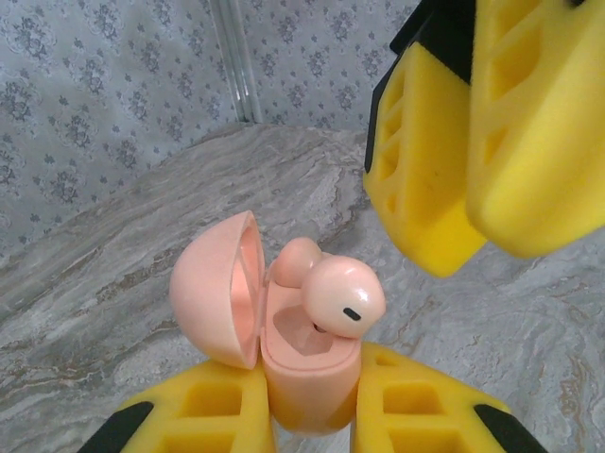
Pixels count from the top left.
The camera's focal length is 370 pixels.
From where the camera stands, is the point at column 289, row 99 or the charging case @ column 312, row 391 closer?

The charging case @ column 312, row 391

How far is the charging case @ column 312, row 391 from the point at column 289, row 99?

About 803 millimeters

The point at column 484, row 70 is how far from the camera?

About 68 millimeters

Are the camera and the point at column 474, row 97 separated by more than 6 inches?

No

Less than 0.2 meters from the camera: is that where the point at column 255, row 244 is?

Yes

